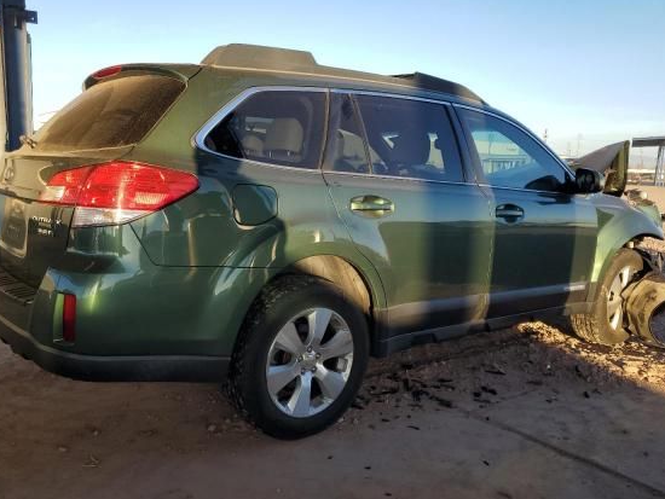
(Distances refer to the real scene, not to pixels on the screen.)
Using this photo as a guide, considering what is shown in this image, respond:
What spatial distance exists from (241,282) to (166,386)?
1363mm

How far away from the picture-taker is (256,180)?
279cm

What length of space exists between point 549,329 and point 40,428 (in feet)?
13.4

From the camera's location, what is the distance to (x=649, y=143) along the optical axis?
5785cm

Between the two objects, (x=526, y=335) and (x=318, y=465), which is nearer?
(x=318, y=465)

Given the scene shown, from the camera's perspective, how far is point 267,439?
3.11m

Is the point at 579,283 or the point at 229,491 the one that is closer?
the point at 229,491

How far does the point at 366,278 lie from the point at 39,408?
1931mm

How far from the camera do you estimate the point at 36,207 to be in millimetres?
2737

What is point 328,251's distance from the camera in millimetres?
3018

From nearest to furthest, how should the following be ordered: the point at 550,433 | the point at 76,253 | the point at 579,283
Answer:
the point at 76,253, the point at 550,433, the point at 579,283

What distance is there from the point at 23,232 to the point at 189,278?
0.90 m

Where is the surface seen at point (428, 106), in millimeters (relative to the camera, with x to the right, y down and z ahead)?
(580, -862, 3743)

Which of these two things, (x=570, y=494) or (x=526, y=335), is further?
(x=526, y=335)

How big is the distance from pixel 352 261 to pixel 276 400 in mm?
784

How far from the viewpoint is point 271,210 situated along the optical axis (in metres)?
2.81

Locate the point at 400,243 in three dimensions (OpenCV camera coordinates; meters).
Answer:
(0.36, -0.03, 3.31)

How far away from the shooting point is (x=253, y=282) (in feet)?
9.11

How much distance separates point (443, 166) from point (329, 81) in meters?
0.89

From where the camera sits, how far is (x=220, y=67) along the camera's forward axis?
292 cm

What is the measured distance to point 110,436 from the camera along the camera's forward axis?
3044 mm

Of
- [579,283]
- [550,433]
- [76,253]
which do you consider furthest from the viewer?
[579,283]

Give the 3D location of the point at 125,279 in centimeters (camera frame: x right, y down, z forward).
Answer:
(-84, 12, 246)
